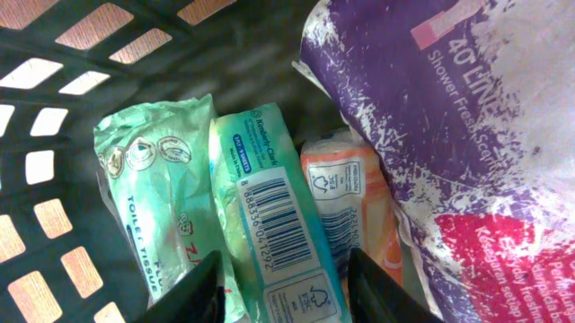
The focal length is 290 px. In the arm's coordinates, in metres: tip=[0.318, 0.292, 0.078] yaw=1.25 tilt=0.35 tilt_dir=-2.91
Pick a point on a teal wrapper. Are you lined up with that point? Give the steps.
Teal wrapper: at (286, 274)
Where the gripper would land: (285, 265)
Offset right in the image ≈ 0.001 m
Offset up in the image ≈ 0.003 m
Image right, in the arm's axes = (cos(yaw), sin(yaw)) = (cos(1.25), sin(1.25)) = (0.315, 0.949)
Image up, in the arm's axes = (-sin(yaw), cos(yaw)) = (-0.949, 0.315)
Move = offset right · image right + offset up · image up = 0.001 · (0.315, 0.949) + 0.003 · (-0.949, 0.315) = (-0.003, 0.002) m
New position = tip + move = (0.318, 0.292) + (-0.003, 0.002) = (0.315, 0.294) m
Distance to move = √((-0.003)² + 0.002²) = 0.004 m
Lined up (within 0.02 m)? 0.004 < 0.02, so yes
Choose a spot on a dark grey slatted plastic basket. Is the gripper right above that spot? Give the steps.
Dark grey slatted plastic basket: at (226, 56)
Where the gripper would land: (285, 265)
Offset right in the image ≈ -0.041 m
Offset up in the image ≈ 0.076 m
Image right, in the arm's axes = (cos(yaw), sin(yaw)) = (cos(1.25), sin(1.25)) = (0.315, 0.949)
Image up, in the arm's axes = (-sin(yaw), cos(yaw)) = (-0.949, 0.315)
Move = offset right · image right + offset up · image up = -0.041 · (0.315, 0.949) + 0.076 · (-0.949, 0.315) = (-0.085, -0.015) m
New position = tip + move = (0.318, 0.292) + (-0.085, -0.015) = (0.233, 0.277) m
Distance to move = √((-0.085)² + (-0.015)²) = 0.086 m
Lined up (within 0.02 m)? 0.086 ≥ 0.02, so no
